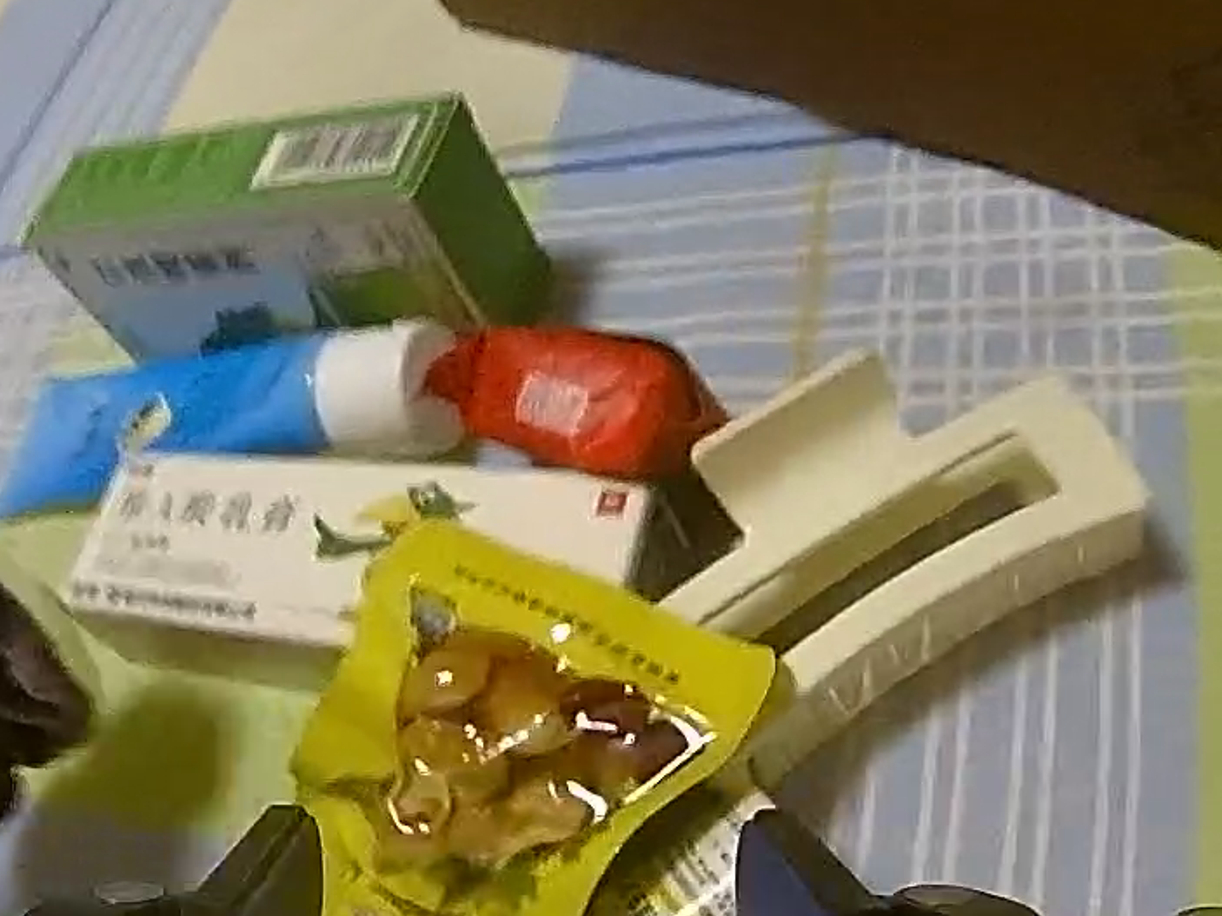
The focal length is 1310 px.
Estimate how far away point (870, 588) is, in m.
0.201
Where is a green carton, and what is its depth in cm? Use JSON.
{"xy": [372, 214], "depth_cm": 24.7}
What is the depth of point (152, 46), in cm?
41.3
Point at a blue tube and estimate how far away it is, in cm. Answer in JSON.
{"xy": [207, 402], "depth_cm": 29.3}
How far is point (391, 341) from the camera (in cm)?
25.6
